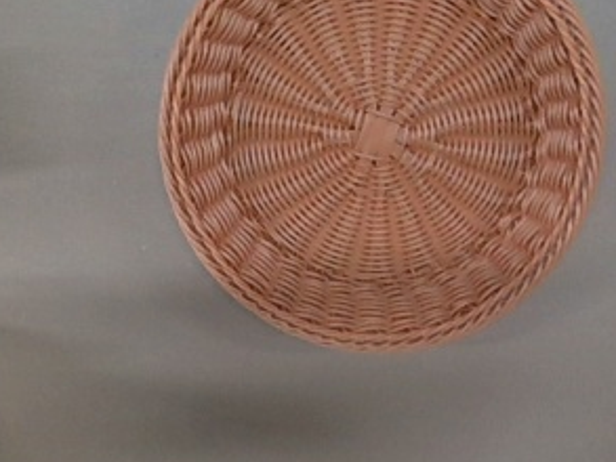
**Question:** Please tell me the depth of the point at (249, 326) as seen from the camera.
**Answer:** approximately 63.6 cm

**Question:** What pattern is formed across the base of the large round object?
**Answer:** Woven spokes radiating from the center

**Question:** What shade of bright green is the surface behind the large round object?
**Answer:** It isn't green; it's grey.

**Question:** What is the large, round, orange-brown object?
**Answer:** It is a shallow wicker-style basket.

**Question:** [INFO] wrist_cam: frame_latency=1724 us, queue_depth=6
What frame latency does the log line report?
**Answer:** The log line reports a frame latency of 1724 us.

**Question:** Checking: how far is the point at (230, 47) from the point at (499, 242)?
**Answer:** approximately 23.2 cm

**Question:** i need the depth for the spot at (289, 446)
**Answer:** approximately 65.1 cm

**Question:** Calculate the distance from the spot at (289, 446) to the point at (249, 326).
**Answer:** approximately 10.6 cm

